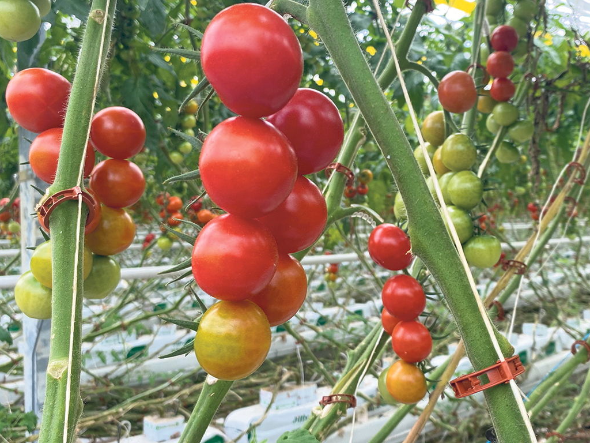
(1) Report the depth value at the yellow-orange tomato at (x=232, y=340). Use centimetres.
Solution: Estimated at 23.2 centimetres.
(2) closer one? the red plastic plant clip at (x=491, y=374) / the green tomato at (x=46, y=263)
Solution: It looks like the red plastic plant clip is nearer.
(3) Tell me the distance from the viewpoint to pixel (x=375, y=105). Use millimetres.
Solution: Roughly 228 millimetres.
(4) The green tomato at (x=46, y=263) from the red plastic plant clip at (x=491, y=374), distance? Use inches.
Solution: roughly 8.2 inches
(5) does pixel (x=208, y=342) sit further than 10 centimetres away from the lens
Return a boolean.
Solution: true
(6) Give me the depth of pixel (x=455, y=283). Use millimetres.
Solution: 234 millimetres, roughly.
